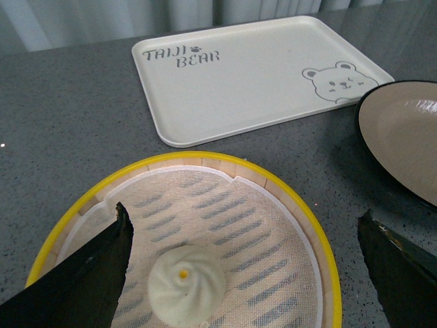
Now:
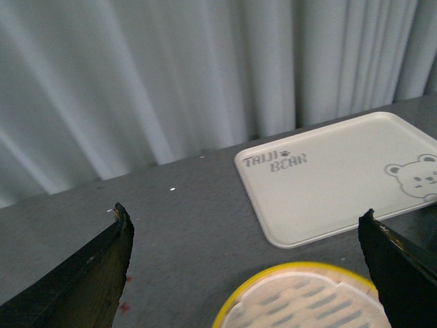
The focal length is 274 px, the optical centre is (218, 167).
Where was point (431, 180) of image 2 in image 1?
[345, 85]
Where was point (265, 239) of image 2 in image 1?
[158, 137]
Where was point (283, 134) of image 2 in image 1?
[197, 29]
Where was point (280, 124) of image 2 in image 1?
[193, 15]
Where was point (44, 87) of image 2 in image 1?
out of view
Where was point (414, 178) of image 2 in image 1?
[329, 83]
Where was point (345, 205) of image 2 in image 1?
[255, 104]
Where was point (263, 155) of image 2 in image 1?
[169, 49]
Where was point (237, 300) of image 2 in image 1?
[99, 198]
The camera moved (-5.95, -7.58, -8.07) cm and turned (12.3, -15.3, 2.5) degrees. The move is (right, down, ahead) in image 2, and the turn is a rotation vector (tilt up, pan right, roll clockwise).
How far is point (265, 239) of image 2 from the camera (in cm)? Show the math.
Match in image 1: (158, 137)
Lens distortion: small
With the camera's turn undone = (158, 137) rotated by (-12.3, 15.3, -2.5) degrees = (232, 197)
Disparity in y = 197 - 239 = -42 px
Pixels from centre = 197 - 167 = 30 px
Depth = (focal length * move down - pixels from centre * move ahead) / disparity = (274 * (-7.58) - 30 * (-8.07)) / (-42) = (-2076.92 - (-242.1)) / (-42) = -1834.82 / (-42) = 43.7 cm
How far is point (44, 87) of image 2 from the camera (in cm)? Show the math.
Match in image 1: out of view, so can't triangulate
Depth by eye ≈ 49.4 cm
